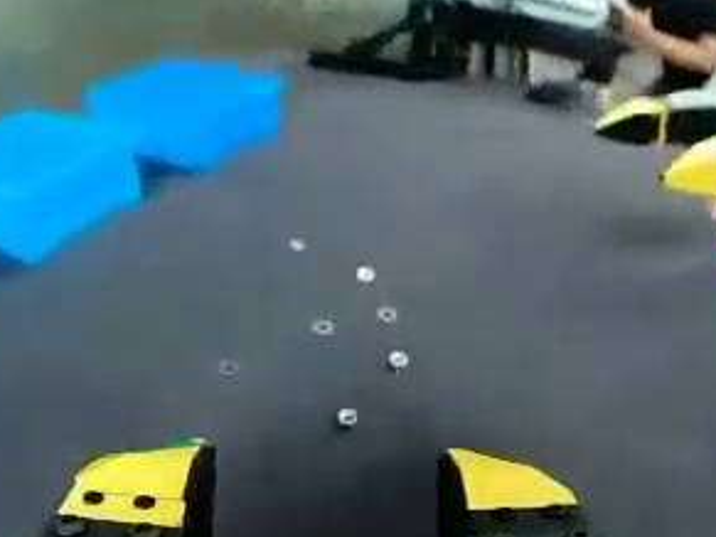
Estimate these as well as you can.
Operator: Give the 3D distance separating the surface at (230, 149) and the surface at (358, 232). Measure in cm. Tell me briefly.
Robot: Around 16.5 cm.
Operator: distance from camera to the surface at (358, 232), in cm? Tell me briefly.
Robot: 33.3 cm or so.
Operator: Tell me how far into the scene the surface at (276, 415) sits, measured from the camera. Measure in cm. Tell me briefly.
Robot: It's 20.9 cm away.
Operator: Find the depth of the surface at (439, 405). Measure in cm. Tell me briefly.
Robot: It's about 21.8 cm away.
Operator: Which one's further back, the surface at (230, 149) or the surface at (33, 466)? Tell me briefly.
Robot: That's the surface at (230, 149).
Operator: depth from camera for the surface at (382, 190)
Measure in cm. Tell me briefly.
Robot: Depth: 38.6 cm.
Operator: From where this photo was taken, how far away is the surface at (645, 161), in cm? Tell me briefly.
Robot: Roughly 48.5 cm from the viewpoint.
